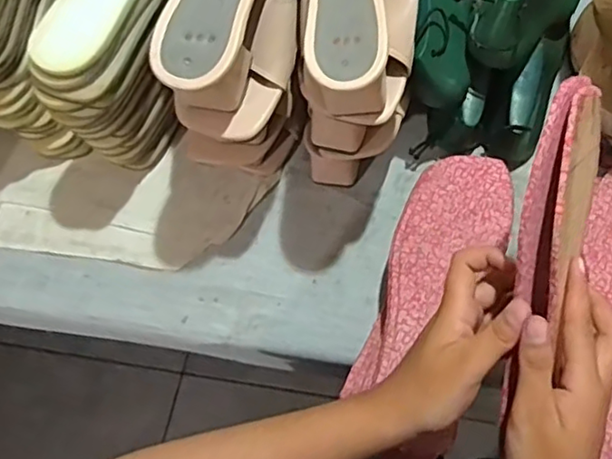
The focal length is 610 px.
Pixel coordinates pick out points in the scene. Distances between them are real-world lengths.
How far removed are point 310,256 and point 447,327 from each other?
0.25 m

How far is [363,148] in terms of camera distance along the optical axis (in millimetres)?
546

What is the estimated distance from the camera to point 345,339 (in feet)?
1.90

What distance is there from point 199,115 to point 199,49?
0.212 feet

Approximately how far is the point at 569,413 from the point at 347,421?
5.03 inches

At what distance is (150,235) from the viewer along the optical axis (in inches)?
24.86

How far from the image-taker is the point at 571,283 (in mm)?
363

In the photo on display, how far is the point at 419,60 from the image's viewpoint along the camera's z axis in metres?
0.50

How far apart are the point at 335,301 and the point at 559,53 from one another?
0.36 metres

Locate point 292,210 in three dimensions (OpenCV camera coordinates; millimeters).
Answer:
(-10, -22, 624)

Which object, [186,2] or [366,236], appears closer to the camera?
[186,2]

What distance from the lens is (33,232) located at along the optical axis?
641 mm

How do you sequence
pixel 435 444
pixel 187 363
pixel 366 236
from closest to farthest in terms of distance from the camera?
pixel 435 444 < pixel 366 236 < pixel 187 363

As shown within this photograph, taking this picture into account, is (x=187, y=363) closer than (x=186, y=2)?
No

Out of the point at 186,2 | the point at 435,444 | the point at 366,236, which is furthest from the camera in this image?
the point at 366,236

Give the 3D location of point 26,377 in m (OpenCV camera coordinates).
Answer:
(-0.544, 0.280, 1.423)

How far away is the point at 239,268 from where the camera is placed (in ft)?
2.00

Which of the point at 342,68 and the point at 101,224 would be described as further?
the point at 101,224

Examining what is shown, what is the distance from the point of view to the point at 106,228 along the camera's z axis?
0.64 metres

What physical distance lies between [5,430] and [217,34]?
1226 mm

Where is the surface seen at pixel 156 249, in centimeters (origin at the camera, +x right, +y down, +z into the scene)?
(-13.5, 1.4, 62.0)

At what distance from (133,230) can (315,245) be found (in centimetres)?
17.6

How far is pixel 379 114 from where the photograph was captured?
449 millimetres
